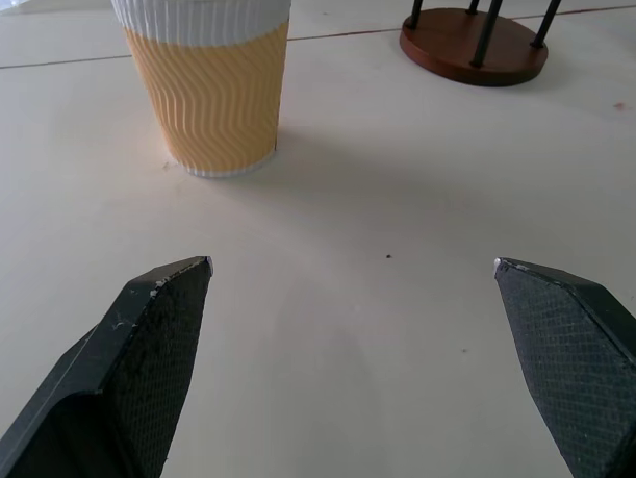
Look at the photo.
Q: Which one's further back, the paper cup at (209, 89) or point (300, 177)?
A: point (300, 177)
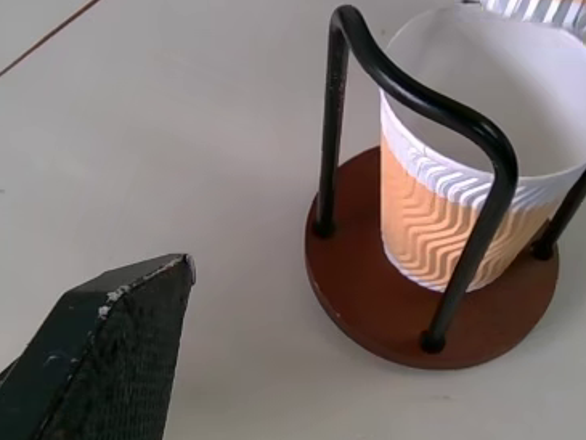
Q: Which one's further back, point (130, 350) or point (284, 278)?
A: point (284, 278)
